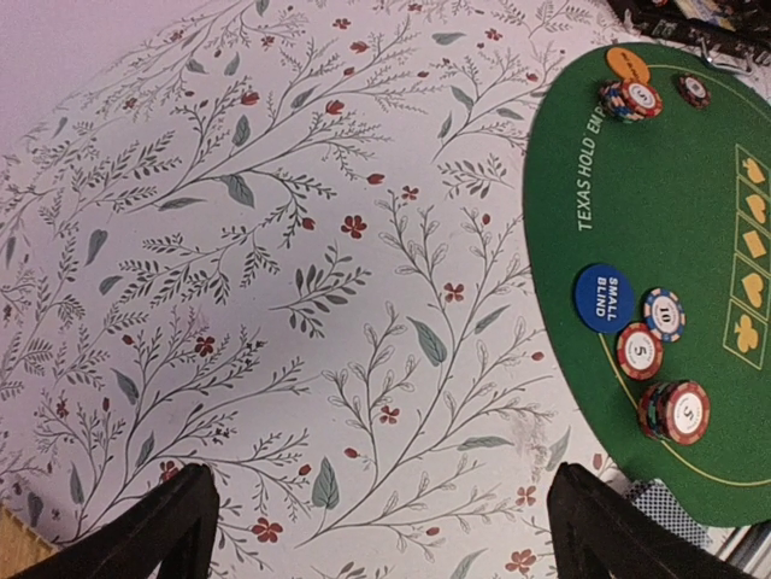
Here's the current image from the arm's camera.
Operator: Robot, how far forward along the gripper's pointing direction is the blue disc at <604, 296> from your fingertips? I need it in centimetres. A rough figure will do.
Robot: 16 centimetres
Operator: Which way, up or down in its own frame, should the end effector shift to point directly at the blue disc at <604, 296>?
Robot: down
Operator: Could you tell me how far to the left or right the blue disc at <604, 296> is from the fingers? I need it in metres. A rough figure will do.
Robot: right by 0.15 metres
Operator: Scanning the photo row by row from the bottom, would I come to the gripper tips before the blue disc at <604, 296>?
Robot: yes
